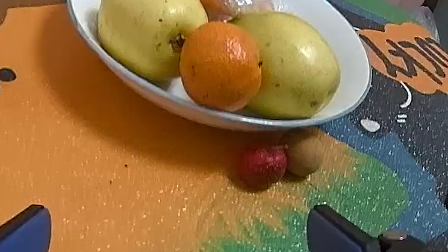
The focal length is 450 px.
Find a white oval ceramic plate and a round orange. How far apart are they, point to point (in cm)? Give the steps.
White oval ceramic plate: pixel (356, 63), depth ≈ 28.5 cm
Round orange: pixel (219, 65), depth ≈ 20.1 cm
Offset across the image ≈ 10.2 cm
Depth offset = 28.5 − 20.1 = 8.4 cm
Straight-line distance = √(offset across the image² + depth offset²) = √(10.2² + 8.4²) = 13.2 cm
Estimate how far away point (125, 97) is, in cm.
26.1
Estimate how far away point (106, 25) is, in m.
0.23
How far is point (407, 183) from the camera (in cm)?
26.5
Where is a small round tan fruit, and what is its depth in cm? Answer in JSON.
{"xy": [304, 152], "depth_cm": 23.4}
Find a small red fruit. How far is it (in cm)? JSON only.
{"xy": [262, 164], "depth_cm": 22.3}
